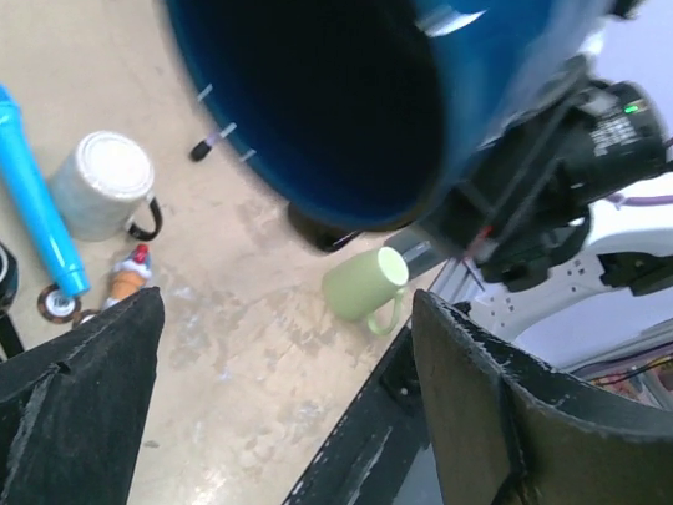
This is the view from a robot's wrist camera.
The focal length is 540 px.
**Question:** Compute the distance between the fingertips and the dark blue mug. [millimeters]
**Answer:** 85

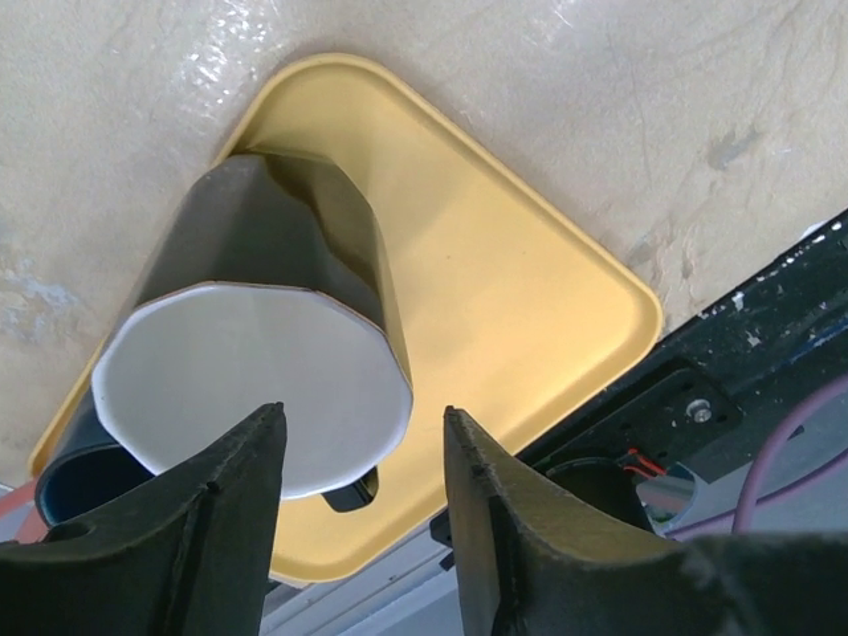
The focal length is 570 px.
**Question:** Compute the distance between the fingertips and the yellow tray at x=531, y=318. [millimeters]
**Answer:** 158

